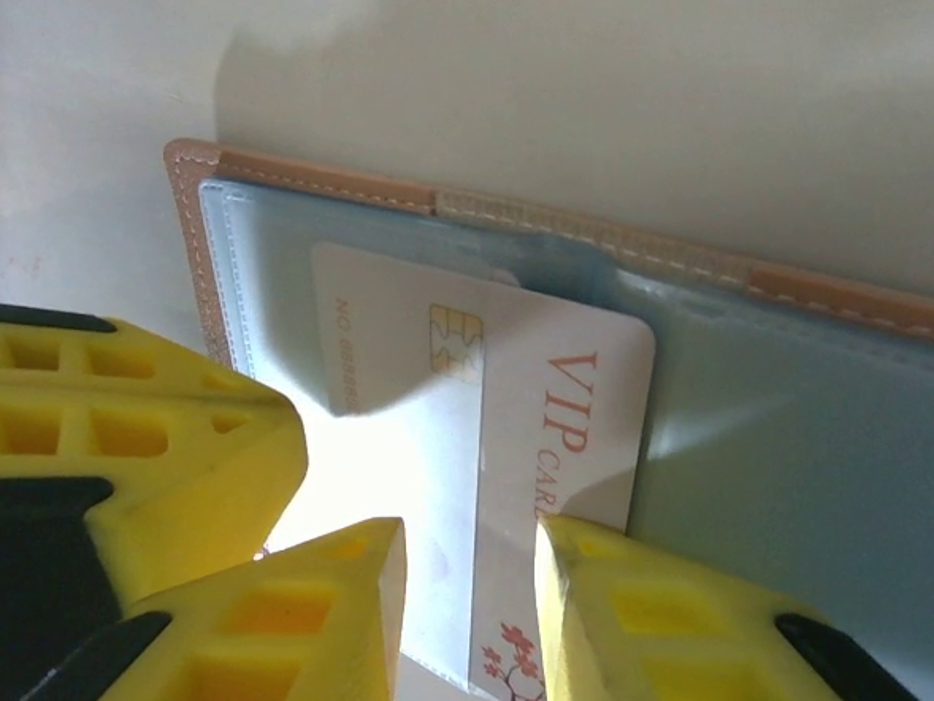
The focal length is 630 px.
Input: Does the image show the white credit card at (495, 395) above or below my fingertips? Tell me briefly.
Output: In the image, the white credit card at (495, 395) is above the fingertips.
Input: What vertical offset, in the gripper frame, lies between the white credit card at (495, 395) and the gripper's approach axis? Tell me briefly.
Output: Estimate: 2 centimeters up.
